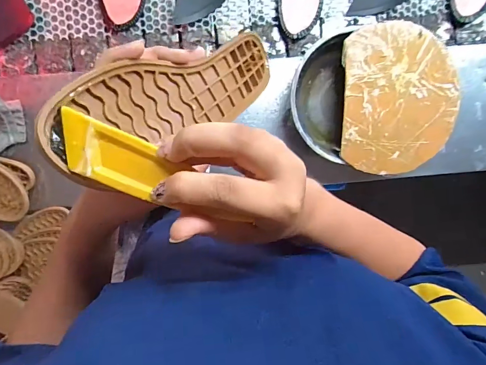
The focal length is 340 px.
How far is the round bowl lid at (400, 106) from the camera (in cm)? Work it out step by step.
Edge pixels: (397, 20), (397, 174)
True size ≈ 25.8 cm
Apparent size = 174 - 20 = 154 px
Depth = focal length × true size / apparent size = 340 × 25.8 / 154 = 57.0 cm
